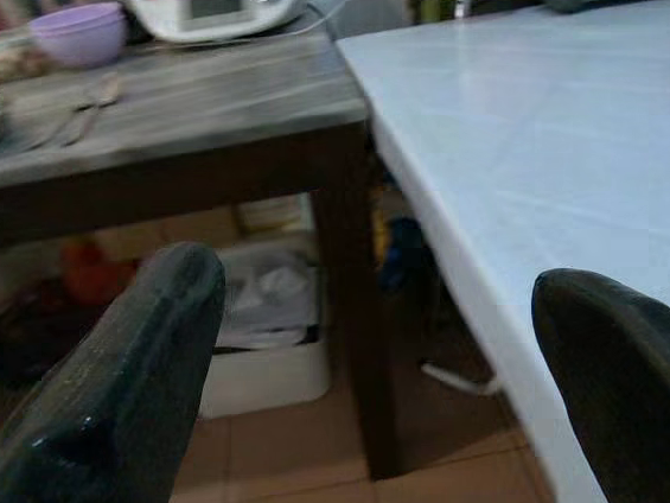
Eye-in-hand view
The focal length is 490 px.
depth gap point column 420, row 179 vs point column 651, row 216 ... 7.8 cm
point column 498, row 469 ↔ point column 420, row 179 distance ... 74.8 cm
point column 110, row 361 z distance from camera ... 6.4 cm
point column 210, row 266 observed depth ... 9.4 cm
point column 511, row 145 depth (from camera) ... 33.3 cm
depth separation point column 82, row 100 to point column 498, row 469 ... 23.8 cm
